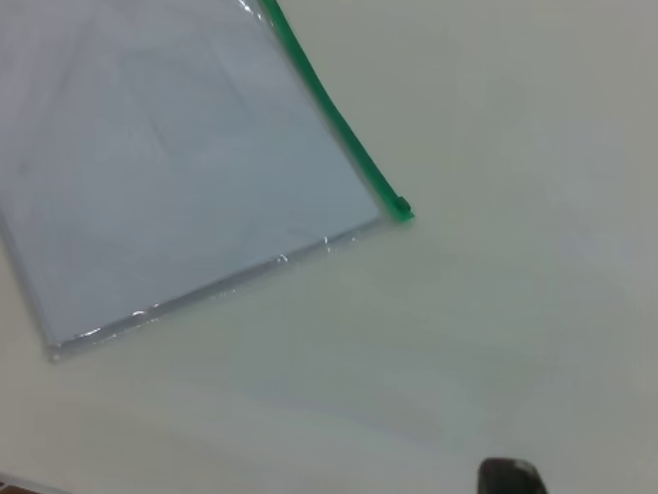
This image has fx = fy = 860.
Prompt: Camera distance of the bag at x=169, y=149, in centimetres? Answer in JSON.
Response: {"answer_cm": 57.5}

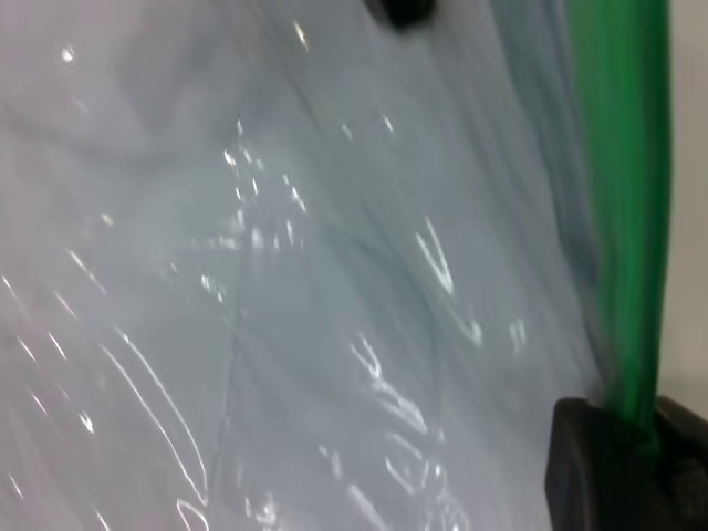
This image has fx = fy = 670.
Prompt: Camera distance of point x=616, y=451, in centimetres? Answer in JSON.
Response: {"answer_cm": 10.7}

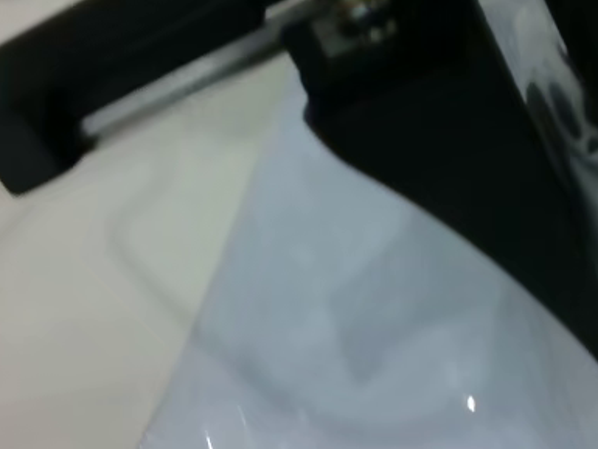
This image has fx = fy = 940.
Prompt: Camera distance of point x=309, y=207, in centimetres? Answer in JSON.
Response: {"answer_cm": 30.9}

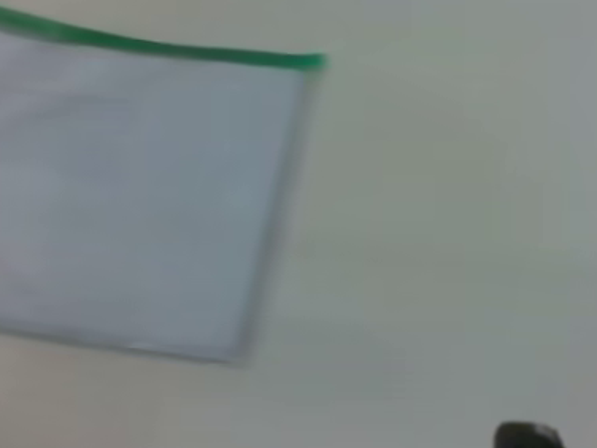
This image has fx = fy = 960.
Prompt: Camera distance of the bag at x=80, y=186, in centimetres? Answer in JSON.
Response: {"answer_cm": 60.6}

